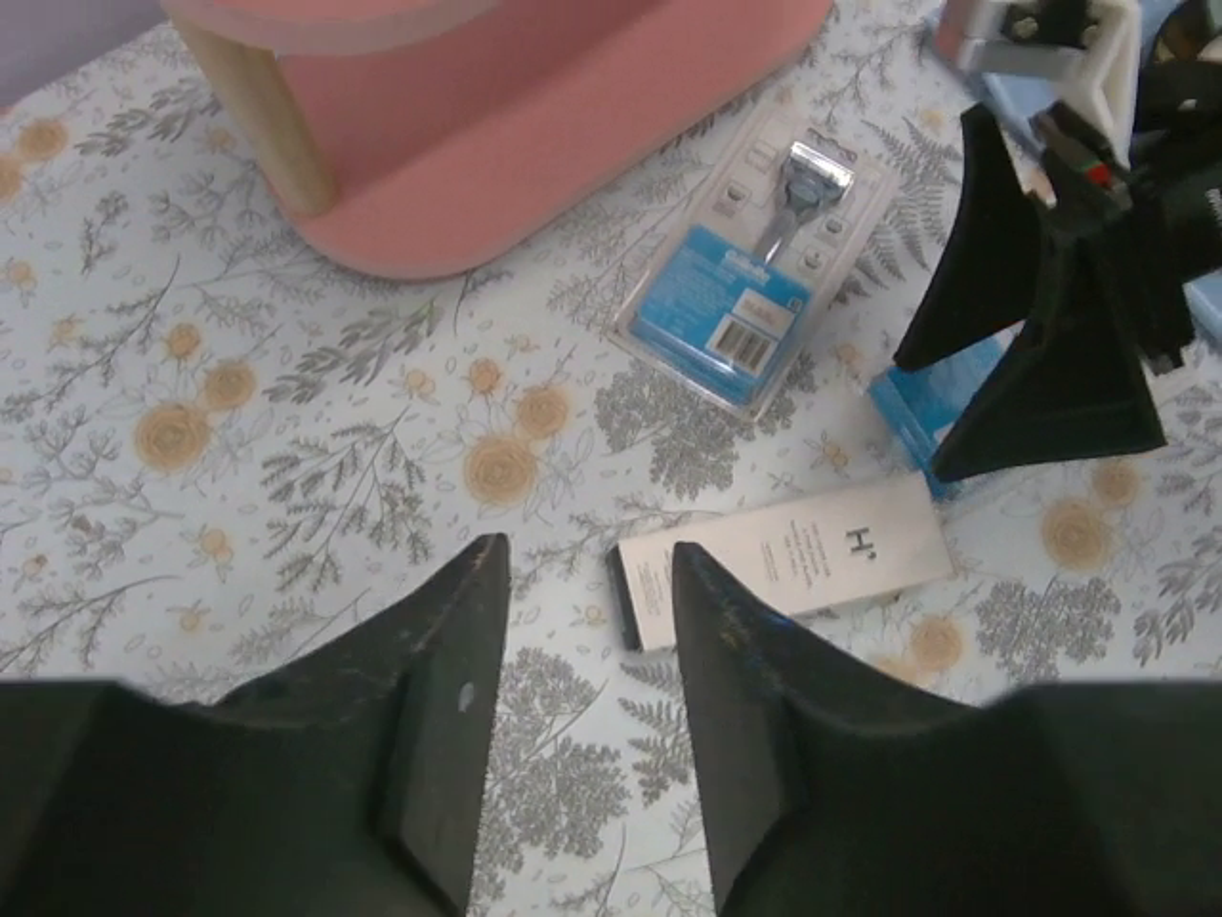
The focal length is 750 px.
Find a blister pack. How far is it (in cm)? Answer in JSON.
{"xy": [732, 297], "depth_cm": 42.1}
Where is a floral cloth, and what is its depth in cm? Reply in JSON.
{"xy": [256, 434], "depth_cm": 41.3}
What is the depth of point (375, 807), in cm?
6.2
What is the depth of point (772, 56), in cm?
45.4
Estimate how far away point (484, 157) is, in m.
0.43
